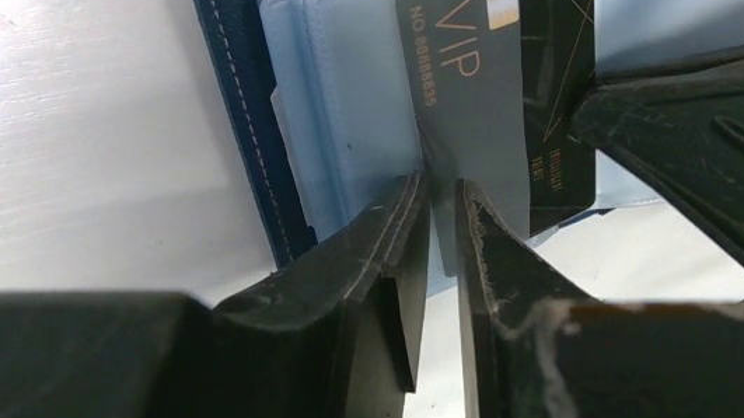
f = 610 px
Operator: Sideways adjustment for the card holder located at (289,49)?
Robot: 0.029 m to the left
